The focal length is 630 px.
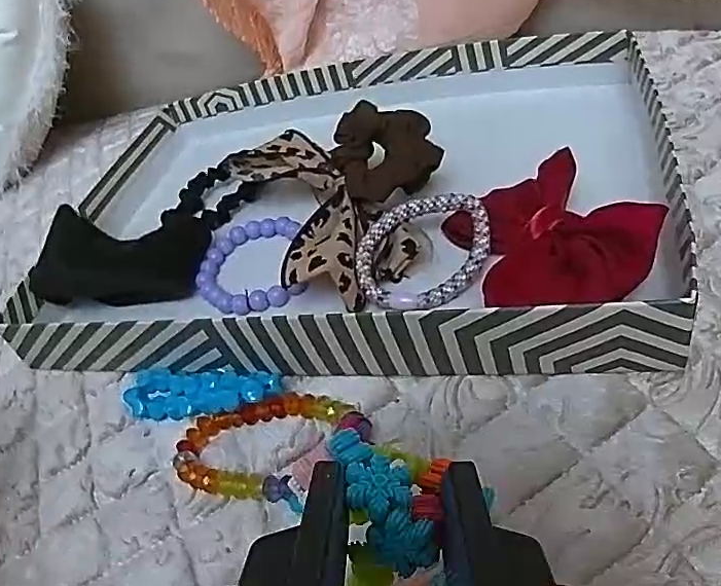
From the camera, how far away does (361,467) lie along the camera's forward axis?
124 mm

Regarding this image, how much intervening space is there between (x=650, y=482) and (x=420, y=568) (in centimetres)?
9.8

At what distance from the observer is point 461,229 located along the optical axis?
28.0cm

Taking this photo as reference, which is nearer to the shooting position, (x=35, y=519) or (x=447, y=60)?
(x=35, y=519)

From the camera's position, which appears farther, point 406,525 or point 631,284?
point 631,284

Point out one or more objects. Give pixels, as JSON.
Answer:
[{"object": "flower bracelet", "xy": [386, 507]}]

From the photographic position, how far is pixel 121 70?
0.631m

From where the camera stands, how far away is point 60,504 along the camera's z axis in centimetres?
24.0

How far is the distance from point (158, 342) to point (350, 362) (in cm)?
8.5

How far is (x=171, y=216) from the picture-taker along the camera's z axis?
0.337 metres

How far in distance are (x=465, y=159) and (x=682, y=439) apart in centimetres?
20.0

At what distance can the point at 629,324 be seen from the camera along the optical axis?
19.2cm

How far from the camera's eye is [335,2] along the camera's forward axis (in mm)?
484

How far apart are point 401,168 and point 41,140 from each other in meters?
0.428

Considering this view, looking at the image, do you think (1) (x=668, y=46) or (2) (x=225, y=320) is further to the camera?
(1) (x=668, y=46)

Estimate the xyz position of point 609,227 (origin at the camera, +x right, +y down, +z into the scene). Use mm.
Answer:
(93, -25, 225)

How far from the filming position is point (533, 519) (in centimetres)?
18.1

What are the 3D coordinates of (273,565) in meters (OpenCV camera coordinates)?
(-0.014, 0.042, 0.090)
